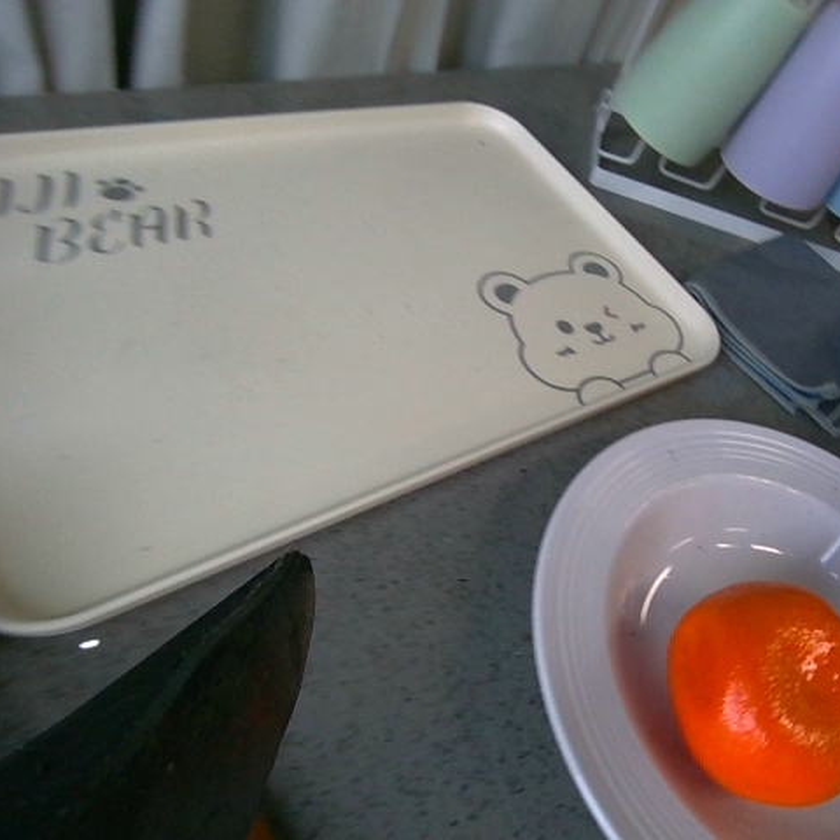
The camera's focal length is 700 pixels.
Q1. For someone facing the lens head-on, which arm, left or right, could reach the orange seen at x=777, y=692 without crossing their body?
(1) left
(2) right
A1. 1

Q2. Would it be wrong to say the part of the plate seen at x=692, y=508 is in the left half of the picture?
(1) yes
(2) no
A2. 1

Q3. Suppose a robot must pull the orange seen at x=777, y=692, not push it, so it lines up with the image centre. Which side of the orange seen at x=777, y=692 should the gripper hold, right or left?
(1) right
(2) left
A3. 2

